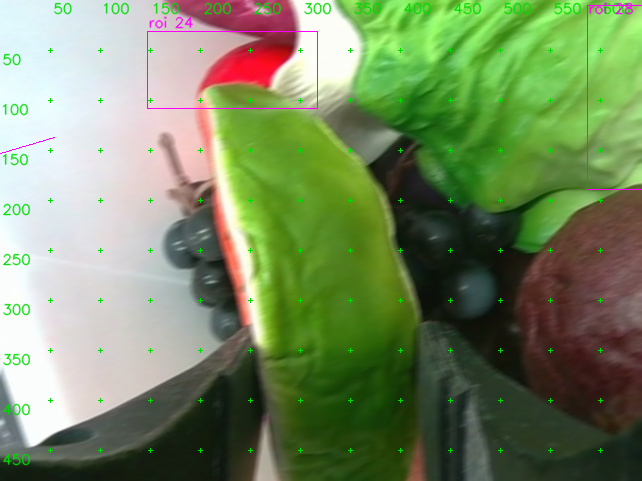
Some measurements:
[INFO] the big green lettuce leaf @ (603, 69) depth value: 0.125m.
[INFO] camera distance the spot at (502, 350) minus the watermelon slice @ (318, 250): 0.044m.
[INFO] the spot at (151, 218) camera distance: 0.224m.
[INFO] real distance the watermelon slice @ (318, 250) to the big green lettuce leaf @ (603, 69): 0.078m.
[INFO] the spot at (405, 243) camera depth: 0.179m.
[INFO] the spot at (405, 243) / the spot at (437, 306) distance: 0.024m.
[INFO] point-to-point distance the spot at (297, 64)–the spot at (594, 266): 0.113m.
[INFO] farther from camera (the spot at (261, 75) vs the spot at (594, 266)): The spot at (261, 75).
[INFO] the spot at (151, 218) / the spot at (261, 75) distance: 0.069m.
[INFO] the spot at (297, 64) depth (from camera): 0.183m.
